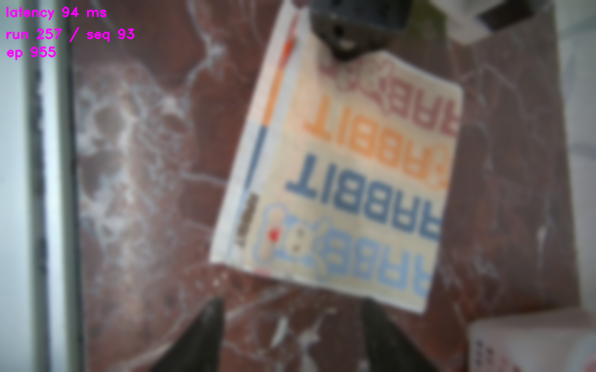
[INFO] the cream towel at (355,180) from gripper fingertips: 7 inches
